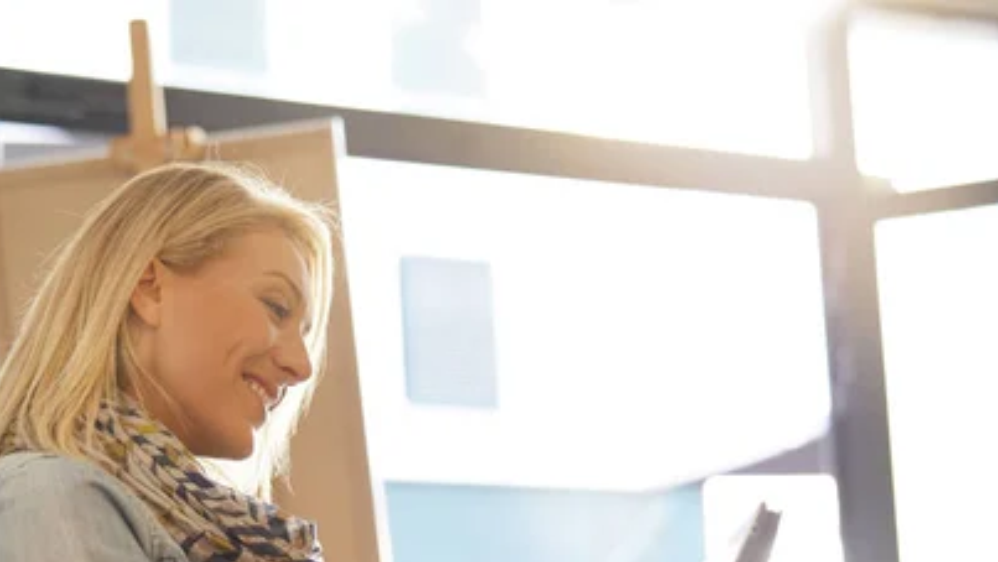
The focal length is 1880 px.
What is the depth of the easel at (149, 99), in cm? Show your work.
Edges: (143, 19), (121, 166)
Real size ≈ 23.7 cm
Size in the image = √((143 − 121)² + (166 − 19)²) = 149 px
Depth = focal length × real size ÷ size in the image = 1880 × 23.7 ÷ 149 = 299.0 cm
